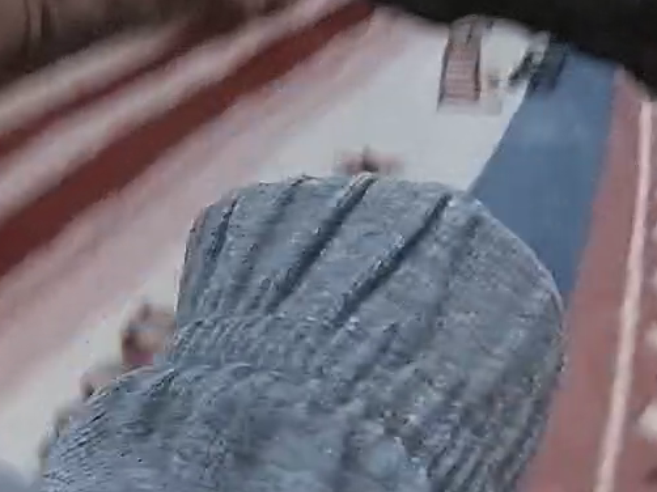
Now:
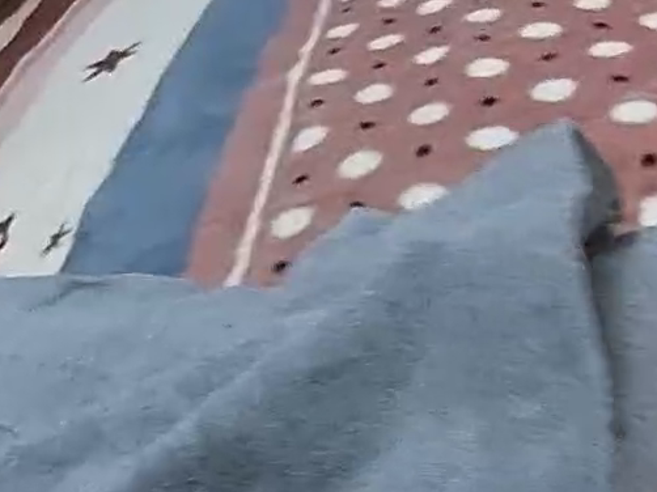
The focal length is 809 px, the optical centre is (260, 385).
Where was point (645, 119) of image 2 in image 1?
out of view
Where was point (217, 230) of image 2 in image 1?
out of view
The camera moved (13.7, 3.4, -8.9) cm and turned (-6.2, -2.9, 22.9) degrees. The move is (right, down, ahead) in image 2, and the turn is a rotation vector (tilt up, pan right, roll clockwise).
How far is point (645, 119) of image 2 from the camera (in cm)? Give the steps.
Match in image 1: out of view, so can't triangulate
Depth by eye ≈ 27.6 cm
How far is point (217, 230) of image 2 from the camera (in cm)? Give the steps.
Match in image 1: out of view, so can't triangulate
Depth by eye ≈ 35.2 cm
